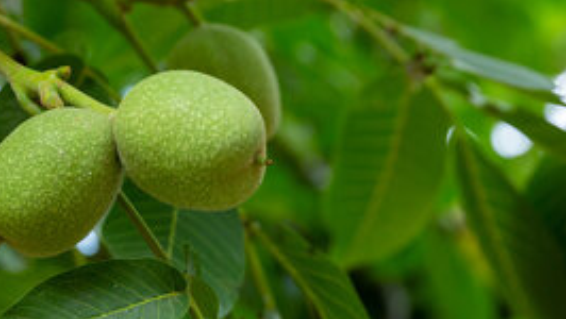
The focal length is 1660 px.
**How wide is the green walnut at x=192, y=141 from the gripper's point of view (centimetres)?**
Approximately 4.0 centimetres

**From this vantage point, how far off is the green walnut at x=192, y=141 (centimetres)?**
Approximately 49.8 centimetres

